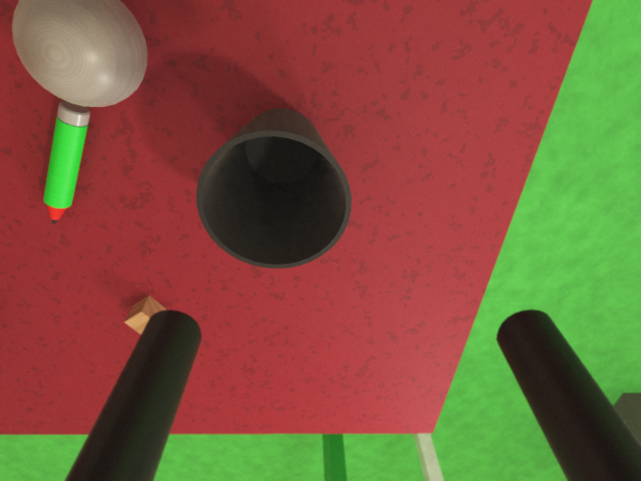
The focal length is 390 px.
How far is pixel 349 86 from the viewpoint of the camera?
26.7 centimetres

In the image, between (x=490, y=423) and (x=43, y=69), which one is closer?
(x=43, y=69)

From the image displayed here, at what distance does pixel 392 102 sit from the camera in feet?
0.899

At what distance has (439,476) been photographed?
125.7 centimetres

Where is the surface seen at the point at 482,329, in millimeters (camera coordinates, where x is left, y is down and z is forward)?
(-631, 346, 1539)

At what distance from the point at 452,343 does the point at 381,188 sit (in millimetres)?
198

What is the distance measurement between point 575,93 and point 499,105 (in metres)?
1.014

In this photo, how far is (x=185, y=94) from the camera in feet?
0.872

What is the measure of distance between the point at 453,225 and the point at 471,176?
0.044m

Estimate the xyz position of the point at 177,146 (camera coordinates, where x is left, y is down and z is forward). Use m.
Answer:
(0.103, -0.068, 0.284)

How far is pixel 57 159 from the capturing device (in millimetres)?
268

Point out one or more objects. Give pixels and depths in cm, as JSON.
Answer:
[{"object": "cup", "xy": [274, 192], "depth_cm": 28.8}, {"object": "ball", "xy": [81, 49], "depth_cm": 19.4}, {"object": "block", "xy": [142, 313], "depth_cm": 34.1}, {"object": "marker", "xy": [65, 157], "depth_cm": 26.8}]

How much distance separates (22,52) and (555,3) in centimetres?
30.4

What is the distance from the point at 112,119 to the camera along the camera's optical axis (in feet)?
0.894

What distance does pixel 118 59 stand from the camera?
206mm

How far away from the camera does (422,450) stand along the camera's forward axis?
1.325m

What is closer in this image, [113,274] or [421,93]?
[421,93]
